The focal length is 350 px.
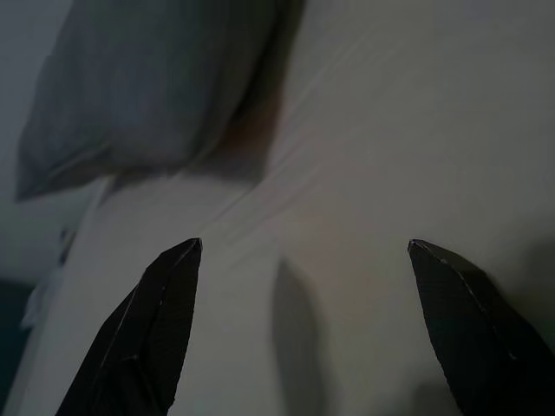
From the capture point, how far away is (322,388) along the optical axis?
0.116 meters

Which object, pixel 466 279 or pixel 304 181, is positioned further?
pixel 304 181

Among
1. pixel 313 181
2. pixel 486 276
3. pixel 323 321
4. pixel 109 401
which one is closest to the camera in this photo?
pixel 109 401

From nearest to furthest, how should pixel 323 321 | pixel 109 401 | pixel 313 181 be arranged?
pixel 109 401, pixel 323 321, pixel 313 181

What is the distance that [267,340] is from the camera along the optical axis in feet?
0.472

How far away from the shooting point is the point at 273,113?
0.238 meters

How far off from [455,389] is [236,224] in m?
0.148

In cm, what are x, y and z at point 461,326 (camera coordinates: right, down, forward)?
(4.1, 2.7, 7.8)

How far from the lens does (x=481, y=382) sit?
0.235 ft

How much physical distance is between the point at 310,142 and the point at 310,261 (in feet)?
0.249

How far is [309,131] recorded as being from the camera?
20.1 cm

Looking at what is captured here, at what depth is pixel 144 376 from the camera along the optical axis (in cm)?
6.8

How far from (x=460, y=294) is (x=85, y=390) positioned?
7.7cm

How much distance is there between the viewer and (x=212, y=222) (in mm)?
233

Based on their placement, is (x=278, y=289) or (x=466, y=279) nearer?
(x=466, y=279)

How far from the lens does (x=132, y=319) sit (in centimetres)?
7.3

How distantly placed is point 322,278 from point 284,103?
13.6 centimetres

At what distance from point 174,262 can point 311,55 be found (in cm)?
19.2

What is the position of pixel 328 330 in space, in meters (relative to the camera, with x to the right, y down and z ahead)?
(0.018, 0.044, 0.124)

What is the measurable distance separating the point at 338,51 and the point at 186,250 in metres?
0.169

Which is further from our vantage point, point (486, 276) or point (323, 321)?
point (323, 321)

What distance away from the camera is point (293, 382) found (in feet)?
0.417

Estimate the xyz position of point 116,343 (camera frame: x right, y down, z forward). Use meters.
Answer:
(-0.031, 0.027, 0.068)
